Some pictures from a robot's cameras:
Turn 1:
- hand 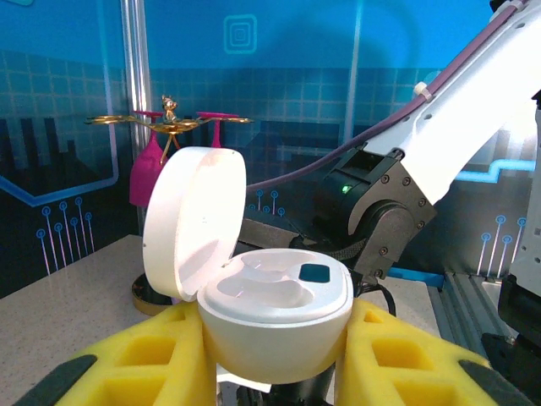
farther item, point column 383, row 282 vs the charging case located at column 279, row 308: point column 383, row 282
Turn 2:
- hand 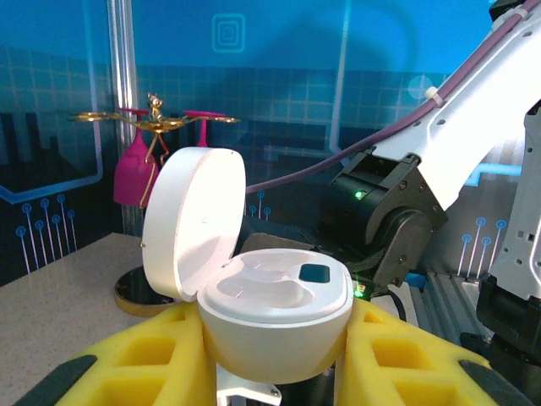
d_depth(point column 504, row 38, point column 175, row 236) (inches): 7.2
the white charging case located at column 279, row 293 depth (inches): 3.1
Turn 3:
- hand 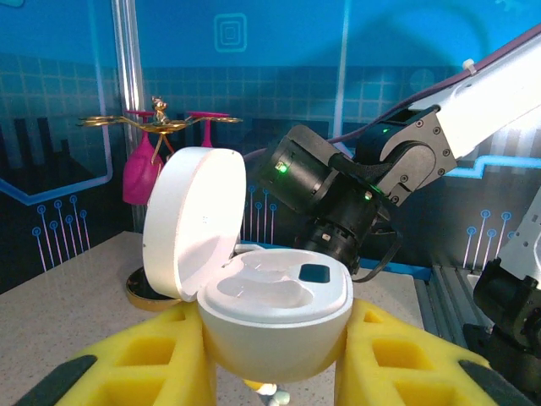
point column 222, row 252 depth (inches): 4.2
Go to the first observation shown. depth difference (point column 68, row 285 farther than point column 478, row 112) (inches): 14.3
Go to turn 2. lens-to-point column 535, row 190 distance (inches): 12.7
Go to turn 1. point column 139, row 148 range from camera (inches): 32.1
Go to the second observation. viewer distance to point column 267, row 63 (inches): 27.2
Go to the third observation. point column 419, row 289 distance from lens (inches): 25.2
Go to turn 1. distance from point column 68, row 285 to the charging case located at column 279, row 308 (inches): 26.1
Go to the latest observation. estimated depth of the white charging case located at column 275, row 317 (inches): 2.7
